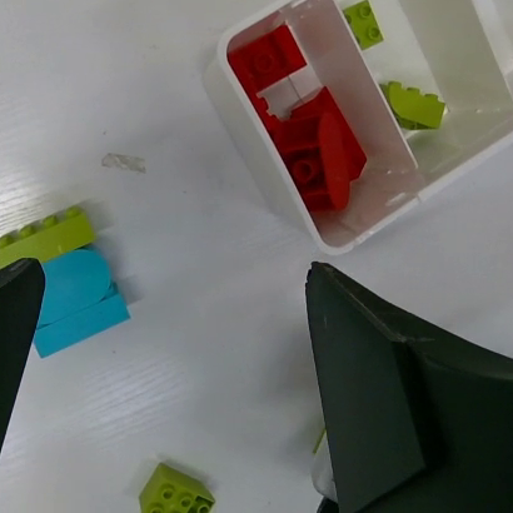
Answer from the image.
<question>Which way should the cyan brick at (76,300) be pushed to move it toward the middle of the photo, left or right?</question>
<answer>right</answer>
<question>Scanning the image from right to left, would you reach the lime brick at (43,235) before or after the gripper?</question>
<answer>after</answer>
